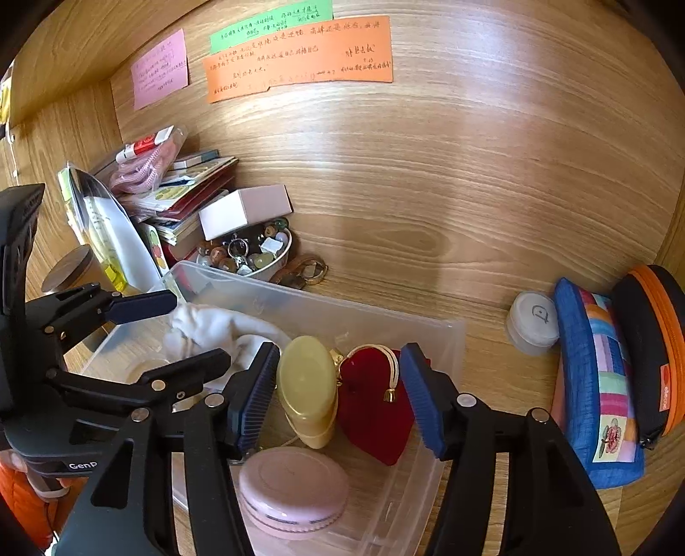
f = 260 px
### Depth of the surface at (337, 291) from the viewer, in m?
about 0.296 m

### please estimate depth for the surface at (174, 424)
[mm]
about 69 mm

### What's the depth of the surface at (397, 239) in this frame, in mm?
about 260 mm

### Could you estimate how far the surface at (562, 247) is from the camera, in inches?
about 7.3 in

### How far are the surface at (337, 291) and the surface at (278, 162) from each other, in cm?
about 15.5 cm

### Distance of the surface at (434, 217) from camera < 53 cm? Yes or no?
yes

